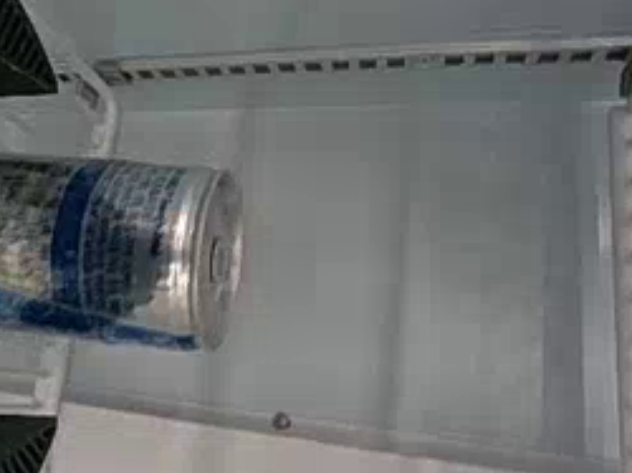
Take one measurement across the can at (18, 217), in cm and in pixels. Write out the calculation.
Actual size ≈ 4.7 cm
Opposite edges: (9, 328), (24, 157)
Size in the image = √((24 - 9)² + (328 - 157)²) = 172 px
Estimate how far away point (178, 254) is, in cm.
13.5
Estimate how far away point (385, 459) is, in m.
0.253
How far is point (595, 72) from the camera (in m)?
0.259
